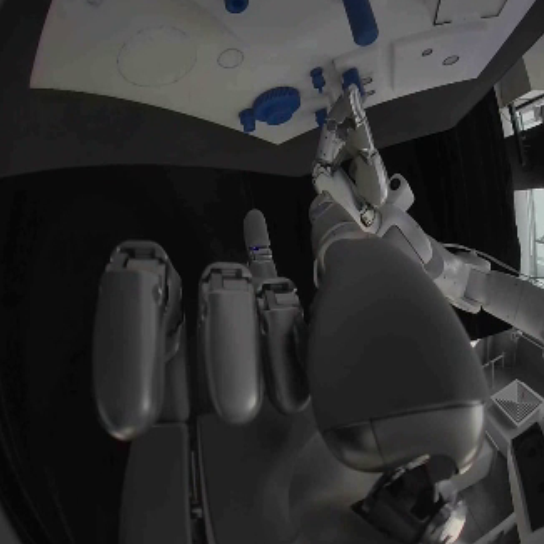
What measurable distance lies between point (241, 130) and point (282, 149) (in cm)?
17.4

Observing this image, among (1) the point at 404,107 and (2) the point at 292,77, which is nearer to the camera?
(2) the point at 292,77

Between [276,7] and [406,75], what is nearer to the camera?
[276,7]

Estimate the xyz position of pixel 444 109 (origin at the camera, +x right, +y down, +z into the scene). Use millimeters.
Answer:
(386, -301, 355)

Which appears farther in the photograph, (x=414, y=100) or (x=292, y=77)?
(x=414, y=100)

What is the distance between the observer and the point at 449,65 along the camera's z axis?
0.580 ft

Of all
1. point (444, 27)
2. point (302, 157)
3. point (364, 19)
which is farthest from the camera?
point (302, 157)

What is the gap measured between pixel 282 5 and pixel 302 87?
14.3 cm

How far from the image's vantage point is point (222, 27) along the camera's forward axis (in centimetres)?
12.6

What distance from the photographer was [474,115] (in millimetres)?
920

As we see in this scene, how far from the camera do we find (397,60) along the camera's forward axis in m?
0.180

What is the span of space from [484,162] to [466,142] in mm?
167

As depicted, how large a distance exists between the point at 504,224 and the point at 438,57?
147.7 centimetres

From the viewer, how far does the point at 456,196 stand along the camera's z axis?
3.647 feet

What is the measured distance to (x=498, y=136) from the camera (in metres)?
0.842

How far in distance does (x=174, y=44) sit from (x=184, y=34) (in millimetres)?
11

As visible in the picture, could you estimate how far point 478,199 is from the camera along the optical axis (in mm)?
1012

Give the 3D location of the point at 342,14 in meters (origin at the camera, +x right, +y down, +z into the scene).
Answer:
(0.044, -0.149, 0.112)

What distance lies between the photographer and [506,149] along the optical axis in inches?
32.24

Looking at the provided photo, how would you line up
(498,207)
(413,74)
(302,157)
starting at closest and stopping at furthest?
(413,74)
(302,157)
(498,207)

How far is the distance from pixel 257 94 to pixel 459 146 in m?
1.565

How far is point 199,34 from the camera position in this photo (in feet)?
0.410

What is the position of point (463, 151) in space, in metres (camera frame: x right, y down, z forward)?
(1.239, -0.640, 1.027)
